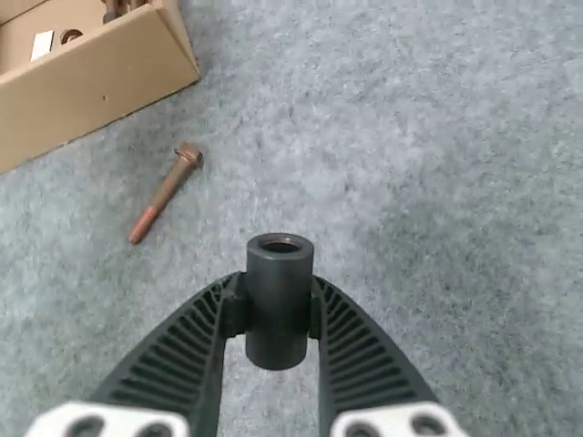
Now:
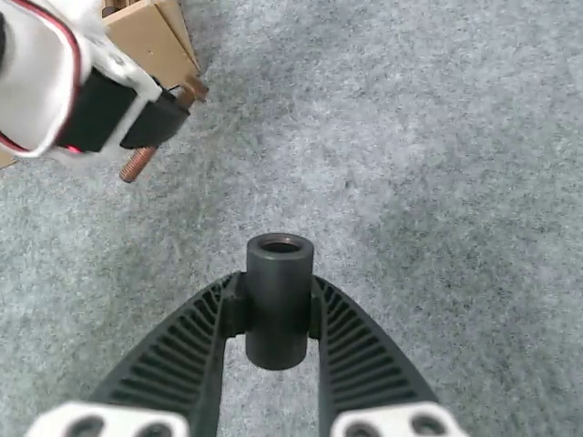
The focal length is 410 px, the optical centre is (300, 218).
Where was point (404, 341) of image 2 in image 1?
[404, 343]
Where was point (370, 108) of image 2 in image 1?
[369, 112]
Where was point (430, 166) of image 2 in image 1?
[429, 169]
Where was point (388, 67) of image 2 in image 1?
[386, 71]
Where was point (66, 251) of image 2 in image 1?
[67, 255]
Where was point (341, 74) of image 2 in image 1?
[340, 78]
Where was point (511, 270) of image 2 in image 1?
[509, 272]
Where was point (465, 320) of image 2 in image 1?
[463, 323]
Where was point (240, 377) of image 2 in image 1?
[240, 379]
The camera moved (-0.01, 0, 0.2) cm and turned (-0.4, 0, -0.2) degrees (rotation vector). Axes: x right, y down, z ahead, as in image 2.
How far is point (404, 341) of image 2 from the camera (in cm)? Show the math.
In image 1: (404, 343)
Lens distortion: small
Corrected for the turn = (404, 343) rotated by (0.4, 0, 0.2) degrees = (403, 340)
Shift in x = 403 - 404 = -1 px, too small to triangulate
Estimated depth ≈ 21.1 cm
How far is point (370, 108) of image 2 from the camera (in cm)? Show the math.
In image 1: (369, 112)
Lens distortion: small
Corrected for the turn = (369, 112) rotated by (0.4, 0, 0.2) degrees = (370, 109)
Shift in y = 109 - 108 = 1 px, too small to triangulate
Estimated depth ≈ 26.7 cm
